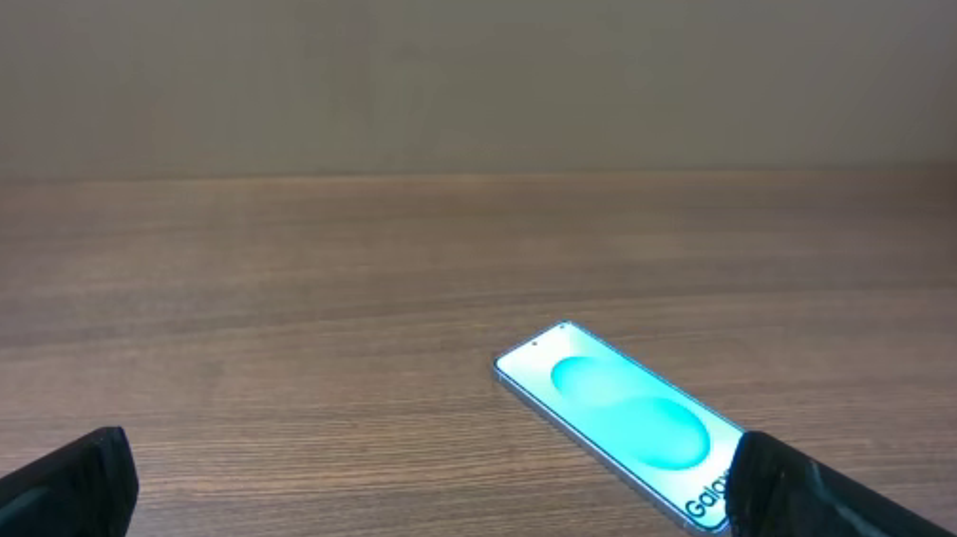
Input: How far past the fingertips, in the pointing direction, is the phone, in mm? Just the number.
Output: 173
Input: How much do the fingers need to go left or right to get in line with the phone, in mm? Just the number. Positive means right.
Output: 113
